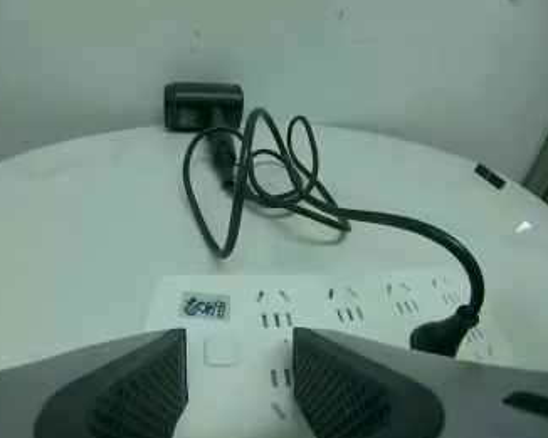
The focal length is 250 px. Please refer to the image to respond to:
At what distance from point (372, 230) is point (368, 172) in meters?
0.142

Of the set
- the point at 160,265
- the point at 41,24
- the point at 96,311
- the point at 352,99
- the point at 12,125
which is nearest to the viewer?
the point at 96,311

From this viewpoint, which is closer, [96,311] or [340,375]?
[340,375]

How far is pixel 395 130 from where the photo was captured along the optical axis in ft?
1.834

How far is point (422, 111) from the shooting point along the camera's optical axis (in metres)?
0.555

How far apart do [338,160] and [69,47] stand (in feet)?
1.424

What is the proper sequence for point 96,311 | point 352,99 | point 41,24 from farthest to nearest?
point 352,99
point 41,24
point 96,311

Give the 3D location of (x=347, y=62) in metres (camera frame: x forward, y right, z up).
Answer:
(0.427, 0.143, 0.292)

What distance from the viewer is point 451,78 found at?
0.534 meters

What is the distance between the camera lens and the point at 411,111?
54.2cm

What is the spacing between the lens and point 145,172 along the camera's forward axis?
0.833 ft

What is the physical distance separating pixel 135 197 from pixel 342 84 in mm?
428

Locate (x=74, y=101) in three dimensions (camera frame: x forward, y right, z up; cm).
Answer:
(29.9, -30.5, 18.3)

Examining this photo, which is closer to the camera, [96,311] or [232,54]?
[96,311]

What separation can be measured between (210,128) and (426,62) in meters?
0.527

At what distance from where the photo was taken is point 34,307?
11.7 cm

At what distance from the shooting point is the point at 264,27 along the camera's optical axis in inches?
13.50

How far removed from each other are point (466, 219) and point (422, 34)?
41.9 centimetres

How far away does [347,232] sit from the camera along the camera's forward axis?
0.239 metres

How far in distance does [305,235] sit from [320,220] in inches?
0.80

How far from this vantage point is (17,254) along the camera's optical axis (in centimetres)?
14.0

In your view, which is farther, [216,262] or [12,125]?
[12,125]

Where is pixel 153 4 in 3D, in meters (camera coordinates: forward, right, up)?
(0.265, -0.163, 0.305)
